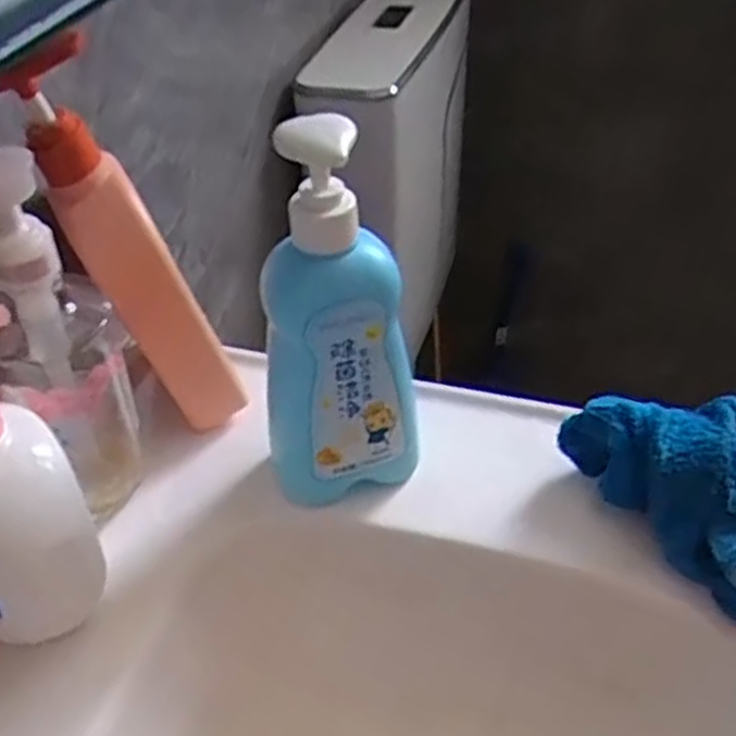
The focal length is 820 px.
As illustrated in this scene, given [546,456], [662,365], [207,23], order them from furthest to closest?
[662,365] > [207,23] > [546,456]

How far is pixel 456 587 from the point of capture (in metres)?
0.444

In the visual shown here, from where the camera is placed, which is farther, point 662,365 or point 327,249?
point 662,365

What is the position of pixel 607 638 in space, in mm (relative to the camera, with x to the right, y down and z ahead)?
(122, 139, 421)

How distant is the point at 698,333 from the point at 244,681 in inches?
48.79

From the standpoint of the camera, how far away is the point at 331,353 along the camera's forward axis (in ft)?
1.295

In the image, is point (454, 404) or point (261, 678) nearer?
point (261, 678)

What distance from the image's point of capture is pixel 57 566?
354 millimetres

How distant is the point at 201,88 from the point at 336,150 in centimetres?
32.5

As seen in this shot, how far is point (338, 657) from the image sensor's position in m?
0.454

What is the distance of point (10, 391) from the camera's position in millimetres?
387

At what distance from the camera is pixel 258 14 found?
2.282 feet

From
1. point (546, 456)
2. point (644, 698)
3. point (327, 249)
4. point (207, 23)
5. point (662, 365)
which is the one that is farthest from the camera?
point (662, 365)

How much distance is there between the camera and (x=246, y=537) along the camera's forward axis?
1.481ft

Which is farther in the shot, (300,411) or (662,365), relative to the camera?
(662,365)

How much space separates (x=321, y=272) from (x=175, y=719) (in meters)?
0.259

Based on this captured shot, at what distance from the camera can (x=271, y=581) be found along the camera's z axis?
45.4cm

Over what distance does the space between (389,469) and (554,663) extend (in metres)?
0.134

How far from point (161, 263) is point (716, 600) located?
0.323 meters

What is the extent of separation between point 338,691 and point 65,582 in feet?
0.571

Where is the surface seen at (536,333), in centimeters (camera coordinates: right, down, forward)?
(33.7, -6.9, 165.7)

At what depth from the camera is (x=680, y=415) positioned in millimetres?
422

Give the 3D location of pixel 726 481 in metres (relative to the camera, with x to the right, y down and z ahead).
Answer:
(0.169, 0.054, 0.393)
